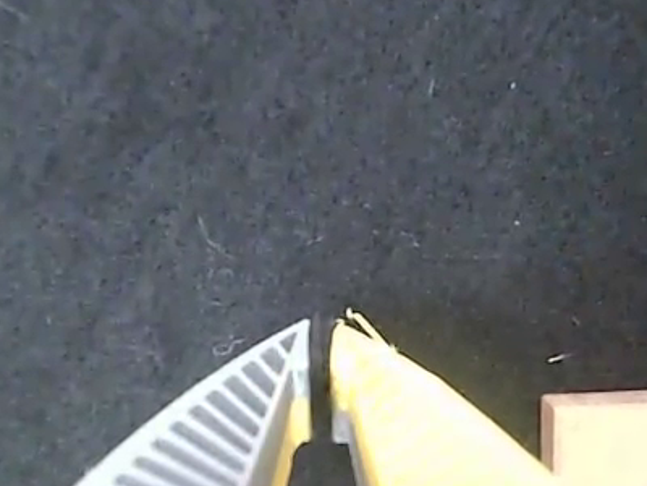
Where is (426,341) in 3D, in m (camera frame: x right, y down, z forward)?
(0.019, 0.018, 0.136)

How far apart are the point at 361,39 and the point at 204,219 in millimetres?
42

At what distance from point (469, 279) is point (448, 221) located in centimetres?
1.2

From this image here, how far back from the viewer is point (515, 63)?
13.0 cm

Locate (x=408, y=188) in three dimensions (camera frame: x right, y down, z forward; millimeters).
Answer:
(15, -10, 132)

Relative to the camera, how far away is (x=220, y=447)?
9.9cm

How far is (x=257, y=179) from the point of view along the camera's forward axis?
131 millimetres

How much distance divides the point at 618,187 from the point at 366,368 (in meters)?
0.059

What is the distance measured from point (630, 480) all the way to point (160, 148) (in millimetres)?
103

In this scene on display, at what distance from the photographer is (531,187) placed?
0.437 ft

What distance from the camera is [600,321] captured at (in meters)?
0.137

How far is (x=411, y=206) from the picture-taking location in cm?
13.3

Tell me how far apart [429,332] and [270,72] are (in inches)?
2.18

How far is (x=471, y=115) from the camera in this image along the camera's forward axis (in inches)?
5.16

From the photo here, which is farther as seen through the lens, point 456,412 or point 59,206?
point 59,206

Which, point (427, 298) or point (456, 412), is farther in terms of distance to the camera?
point (427, 298)

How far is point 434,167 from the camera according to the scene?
132 mm

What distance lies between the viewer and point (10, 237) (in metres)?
0.132

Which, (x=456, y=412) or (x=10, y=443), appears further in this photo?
(x=10, y=443)

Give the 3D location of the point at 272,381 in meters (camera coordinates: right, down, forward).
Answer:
(-0.008, 0.021, 0.114)
